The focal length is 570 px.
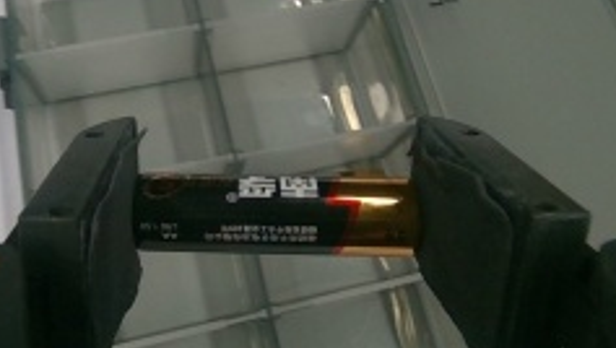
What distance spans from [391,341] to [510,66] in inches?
4.88

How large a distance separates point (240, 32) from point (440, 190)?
13.3 cm

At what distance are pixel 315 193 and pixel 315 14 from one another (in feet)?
0.432

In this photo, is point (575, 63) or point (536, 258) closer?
point (536, 258)

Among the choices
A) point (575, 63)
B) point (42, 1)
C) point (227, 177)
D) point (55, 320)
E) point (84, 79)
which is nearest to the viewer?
point (55, 320)

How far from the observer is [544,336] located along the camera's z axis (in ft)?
0.244

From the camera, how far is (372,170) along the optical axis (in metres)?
0.225

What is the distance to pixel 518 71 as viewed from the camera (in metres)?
0.249

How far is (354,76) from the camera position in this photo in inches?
9.43

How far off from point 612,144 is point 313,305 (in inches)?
5.58

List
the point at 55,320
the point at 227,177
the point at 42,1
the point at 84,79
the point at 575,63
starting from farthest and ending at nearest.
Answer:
the point at 575,63 → the point at 42,1 → the point at 84,79 → the point at 227,177 → the point at 55,320

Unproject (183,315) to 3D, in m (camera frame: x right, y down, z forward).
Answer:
(-0.045, 0.051, 0.204)

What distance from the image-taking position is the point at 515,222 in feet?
0.231

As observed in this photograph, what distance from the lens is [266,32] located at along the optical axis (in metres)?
0.204

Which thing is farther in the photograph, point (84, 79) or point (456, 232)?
point (84, 79)

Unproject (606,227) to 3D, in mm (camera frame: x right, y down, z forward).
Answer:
(115, 20, 241)

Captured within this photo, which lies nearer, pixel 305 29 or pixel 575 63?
pixel 305 29

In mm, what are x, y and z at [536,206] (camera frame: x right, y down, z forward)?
(26, 4, 70)

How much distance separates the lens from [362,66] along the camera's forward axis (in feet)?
0.791

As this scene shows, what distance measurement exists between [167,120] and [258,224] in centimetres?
14.7

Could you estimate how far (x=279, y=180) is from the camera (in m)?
0.086

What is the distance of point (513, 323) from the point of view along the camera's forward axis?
7.3cm
